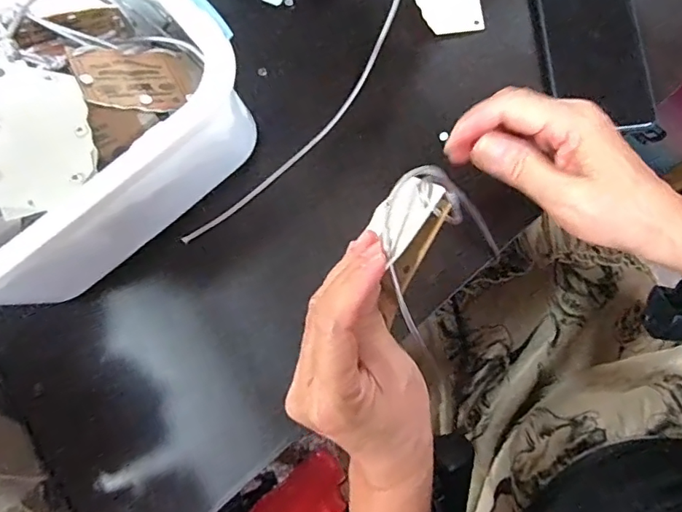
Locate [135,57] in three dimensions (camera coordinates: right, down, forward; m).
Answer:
(-0.142, -0.142, 0.371)

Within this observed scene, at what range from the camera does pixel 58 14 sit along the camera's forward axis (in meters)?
0.36

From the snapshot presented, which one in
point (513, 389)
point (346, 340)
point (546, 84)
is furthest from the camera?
point (513, 389)

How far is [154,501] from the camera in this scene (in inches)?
15.83

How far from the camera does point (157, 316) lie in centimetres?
42.5

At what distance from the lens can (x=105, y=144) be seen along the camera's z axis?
1.181 ft

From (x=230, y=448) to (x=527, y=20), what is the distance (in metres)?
0.41

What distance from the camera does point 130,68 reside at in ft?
1.20

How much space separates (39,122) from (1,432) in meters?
0.22

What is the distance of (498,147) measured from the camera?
259mm

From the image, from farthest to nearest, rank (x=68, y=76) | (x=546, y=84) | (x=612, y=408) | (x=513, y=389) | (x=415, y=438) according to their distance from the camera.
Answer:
(x=513, y=389)
(x=612, y=408)
(x=546, y=84)
(x=68, y=76)
(x=415, y=438)

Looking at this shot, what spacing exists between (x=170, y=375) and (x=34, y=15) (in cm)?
26.5

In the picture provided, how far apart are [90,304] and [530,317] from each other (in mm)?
408

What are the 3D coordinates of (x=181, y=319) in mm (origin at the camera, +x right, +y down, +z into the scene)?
(-118, 45, 421)

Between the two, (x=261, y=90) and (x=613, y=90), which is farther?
(x=261, y=90)

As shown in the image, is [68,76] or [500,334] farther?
[500,334]

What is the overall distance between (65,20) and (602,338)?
1.767ft

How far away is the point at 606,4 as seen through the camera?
0.35 metres

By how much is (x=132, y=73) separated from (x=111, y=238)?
114 millimetres

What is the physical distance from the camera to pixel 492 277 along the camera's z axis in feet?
1.81

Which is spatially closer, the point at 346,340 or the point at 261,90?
the point at 346,340

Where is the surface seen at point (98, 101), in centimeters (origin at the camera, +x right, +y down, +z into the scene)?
(-15.1, -10.1, 34.0)

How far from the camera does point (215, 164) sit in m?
0.39
